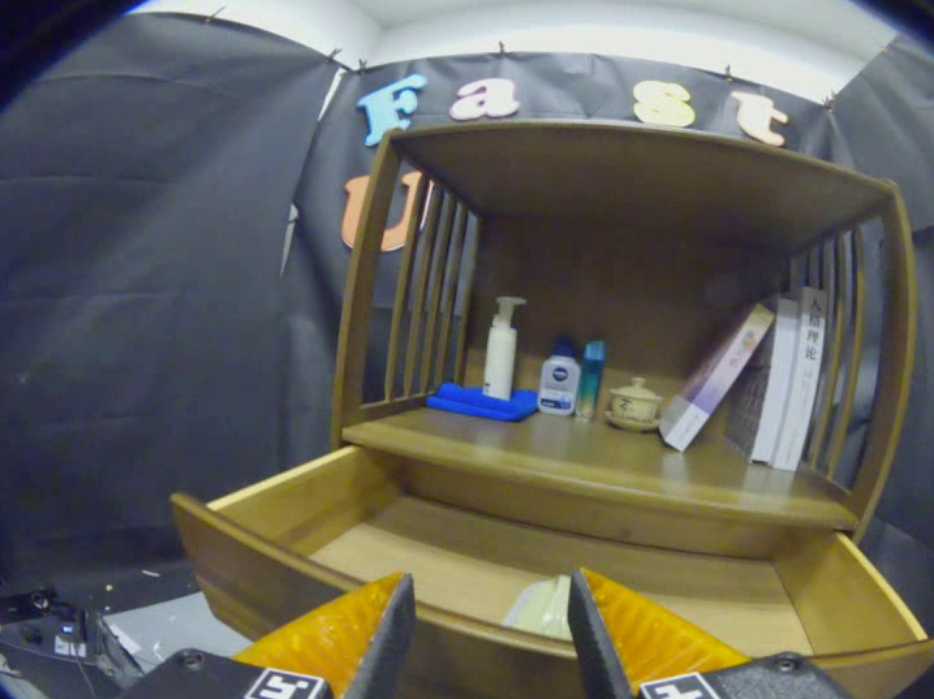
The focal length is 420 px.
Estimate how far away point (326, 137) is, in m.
0.986
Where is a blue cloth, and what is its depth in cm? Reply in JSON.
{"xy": [456, 400], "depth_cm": 59.4}
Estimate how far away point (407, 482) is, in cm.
51.6
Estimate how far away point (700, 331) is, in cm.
61.6
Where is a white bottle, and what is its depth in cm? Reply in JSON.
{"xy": [503, 337], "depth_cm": 63.4}
